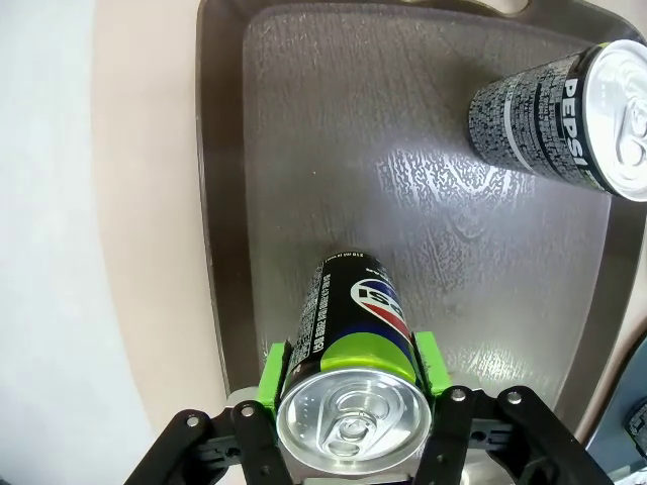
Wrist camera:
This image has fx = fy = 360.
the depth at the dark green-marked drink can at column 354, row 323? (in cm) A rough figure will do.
13

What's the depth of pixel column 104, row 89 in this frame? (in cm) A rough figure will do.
18

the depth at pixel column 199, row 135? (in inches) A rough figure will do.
7

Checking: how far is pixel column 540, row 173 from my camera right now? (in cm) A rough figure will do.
13

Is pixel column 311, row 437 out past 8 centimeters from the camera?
yes

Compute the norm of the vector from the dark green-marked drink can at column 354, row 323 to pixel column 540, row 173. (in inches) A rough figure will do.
4

